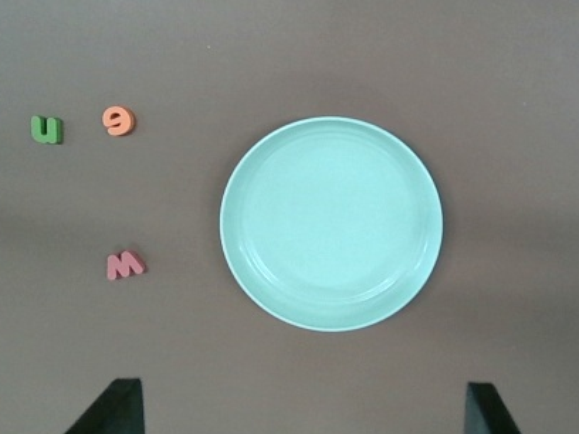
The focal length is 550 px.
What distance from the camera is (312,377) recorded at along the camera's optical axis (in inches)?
21.96

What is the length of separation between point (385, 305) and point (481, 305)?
9.5 centimetres

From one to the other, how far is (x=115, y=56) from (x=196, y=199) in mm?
147

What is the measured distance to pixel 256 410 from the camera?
0.576m

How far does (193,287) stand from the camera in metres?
0.549

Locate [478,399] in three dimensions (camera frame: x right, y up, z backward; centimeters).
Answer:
(4.7, -4.5, -13.4)

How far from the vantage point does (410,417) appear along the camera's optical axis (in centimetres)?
55.5

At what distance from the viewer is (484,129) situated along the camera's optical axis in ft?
1.555

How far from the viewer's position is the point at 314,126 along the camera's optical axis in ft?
1.565

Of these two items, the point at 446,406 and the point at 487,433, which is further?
the point at 446,406

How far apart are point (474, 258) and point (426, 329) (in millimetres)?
85

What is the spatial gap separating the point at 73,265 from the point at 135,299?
0.225ft

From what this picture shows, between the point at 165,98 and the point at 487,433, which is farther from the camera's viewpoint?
the point at 165,98

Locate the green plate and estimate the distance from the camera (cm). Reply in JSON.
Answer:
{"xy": [329, 223], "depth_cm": 50.9}

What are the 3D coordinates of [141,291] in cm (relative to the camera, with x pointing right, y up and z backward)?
(-14.3, -7.2, -55.8)

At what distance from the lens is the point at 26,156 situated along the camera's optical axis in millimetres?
538

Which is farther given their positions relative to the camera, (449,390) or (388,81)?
(449,390)

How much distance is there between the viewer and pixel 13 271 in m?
0.570
